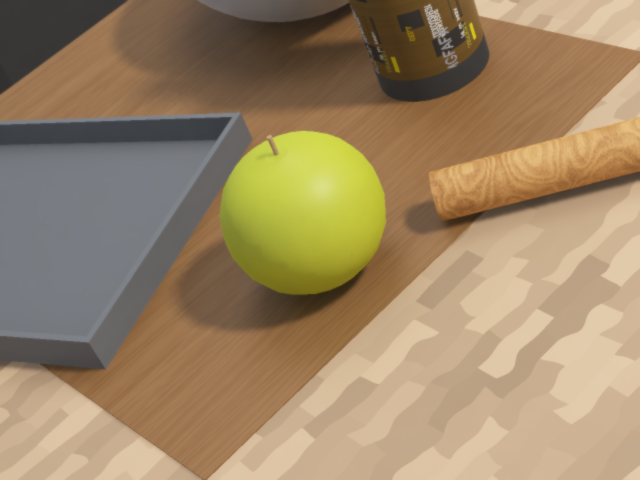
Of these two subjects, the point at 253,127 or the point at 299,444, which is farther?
the point at 253,127

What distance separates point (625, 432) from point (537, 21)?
1.036 ft

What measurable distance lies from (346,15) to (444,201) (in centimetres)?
24.5

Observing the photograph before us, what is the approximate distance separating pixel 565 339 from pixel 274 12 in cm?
33.6

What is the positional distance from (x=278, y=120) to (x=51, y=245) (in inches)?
5.92

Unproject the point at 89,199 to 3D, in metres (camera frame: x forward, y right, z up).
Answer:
(0.751, -0.136, 0.024)

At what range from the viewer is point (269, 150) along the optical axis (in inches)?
23.45

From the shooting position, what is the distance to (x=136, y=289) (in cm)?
65.4

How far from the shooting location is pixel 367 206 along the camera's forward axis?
1.928 ft

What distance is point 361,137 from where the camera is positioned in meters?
0.71

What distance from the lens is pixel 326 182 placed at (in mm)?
578

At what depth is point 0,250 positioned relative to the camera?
0.74 m

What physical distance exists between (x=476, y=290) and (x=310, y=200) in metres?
0.09

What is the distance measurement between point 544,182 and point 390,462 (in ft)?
0.53

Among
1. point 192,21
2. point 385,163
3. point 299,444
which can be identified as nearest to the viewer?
point 299,444

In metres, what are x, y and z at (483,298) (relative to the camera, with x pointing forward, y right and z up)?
(0.583, 0.075, -0.027)

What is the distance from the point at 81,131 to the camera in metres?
0.80

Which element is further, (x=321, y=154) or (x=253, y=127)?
(x=253, y=127)

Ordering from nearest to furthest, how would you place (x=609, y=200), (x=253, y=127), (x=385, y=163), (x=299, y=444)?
(x=299, y=444), (x=609, y=200), (x=385, y=163), (x=253, y=127)

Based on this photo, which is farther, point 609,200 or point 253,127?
point 253,127

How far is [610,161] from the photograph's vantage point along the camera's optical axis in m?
0.60

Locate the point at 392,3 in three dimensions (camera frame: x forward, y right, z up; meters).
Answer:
(0.678, 0.038, 0.126)

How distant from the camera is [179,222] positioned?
68.5cm
